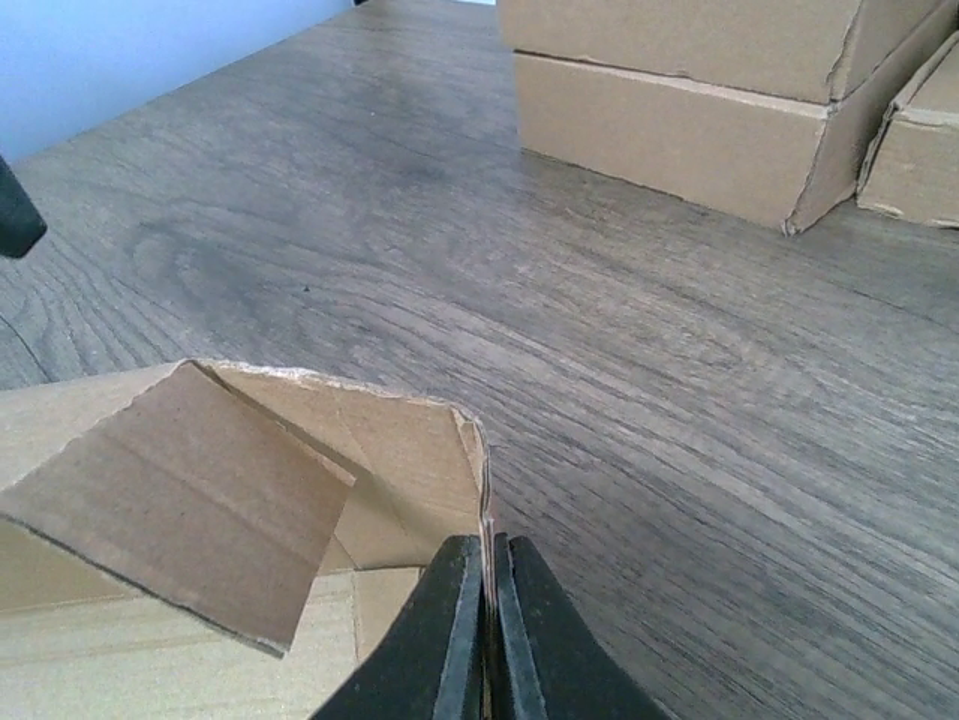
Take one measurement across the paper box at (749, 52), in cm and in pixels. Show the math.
Physical span ~ 18.0 cm
Edge pixels: (526, 52), (892, 52)
Span in pixels = 892 - 526 = 366 px
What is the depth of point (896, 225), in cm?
28.5
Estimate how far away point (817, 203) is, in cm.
28.5
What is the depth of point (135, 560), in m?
0.084
